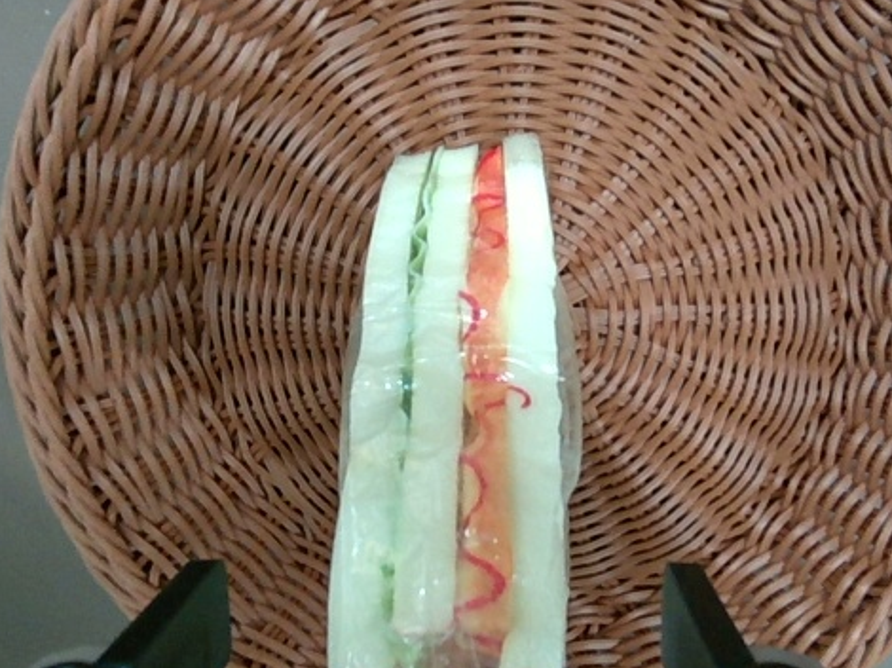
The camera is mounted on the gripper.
Operator: If the gripper moves 6 centimetres in the direction it points, is it still short of the basket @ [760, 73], or not? Write 1 for yes and 0 for no.
Robot: 1
Operator: how far left-right is the basket relative to the hand
I need it in centimeters. Roughly is fine.
Robot: right: 9 centimetres
Operator: Is the basket higher or lower than the gripper's aim point in the wrist camera, and by what distance (centimeters)? Roughly is fine.
Robot: up: 12 centimetres
